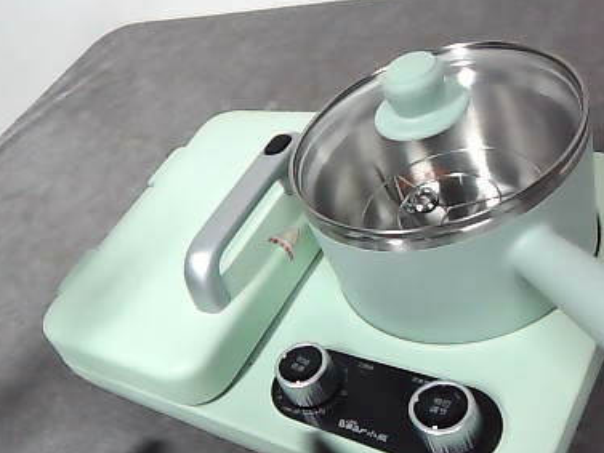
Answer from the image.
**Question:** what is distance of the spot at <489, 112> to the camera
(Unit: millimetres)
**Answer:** 420 mm

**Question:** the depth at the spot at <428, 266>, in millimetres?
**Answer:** 366 mm

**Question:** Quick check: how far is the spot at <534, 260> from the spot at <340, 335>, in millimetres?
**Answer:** 131 mm

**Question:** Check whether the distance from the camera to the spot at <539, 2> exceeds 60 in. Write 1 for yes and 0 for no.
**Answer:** 0

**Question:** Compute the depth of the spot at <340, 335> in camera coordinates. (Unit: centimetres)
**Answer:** 44.1 cm

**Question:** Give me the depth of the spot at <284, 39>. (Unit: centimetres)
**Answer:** 87.9 cm

